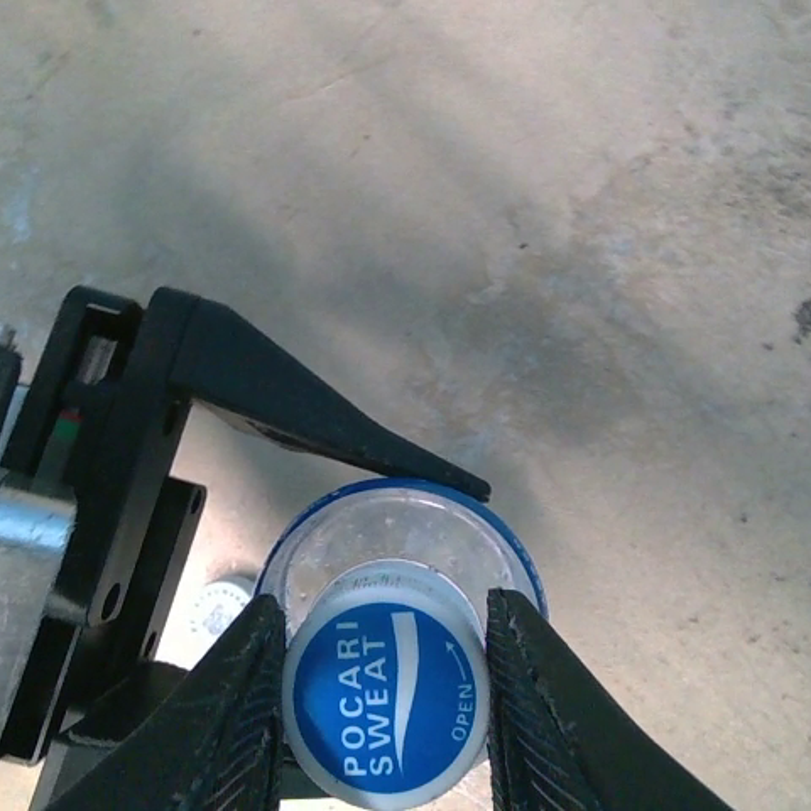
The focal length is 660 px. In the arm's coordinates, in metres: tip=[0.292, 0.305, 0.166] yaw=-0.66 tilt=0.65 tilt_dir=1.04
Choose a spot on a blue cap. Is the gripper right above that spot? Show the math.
Blue cap: pixel (387, 710)
Spot straight below the gripper: (388, 627)
Gap right in the picture ~ 0.000 m
Gap up in the picture ~ -0.010 m
Picture right, in the arm's axes = (cos(yaw), sin(yaw)) = (cos(-0.66), sin(-0.66)) = (0.790, -0.613)
Picture up, in the arm's axes = (-sin(yaw), cos(yaw)) = (0.613, 0.790)
Move = gap right * picture right + gap up * picture up = 0.000 * (0.790, -0.613) + (-0.010) * (0.613, 0.790) = (-0.006, -0.008) m
New position = tip + move = (0.292, 0.305) + (-0.006, -0.008) = (0.286, 0.297) m
Distance to move = sqrt((-0.006)**2 + (-0.008)**2) = 0.010 m
Lined up (within 0.02 m)? 0.010 < 0.02, so yes
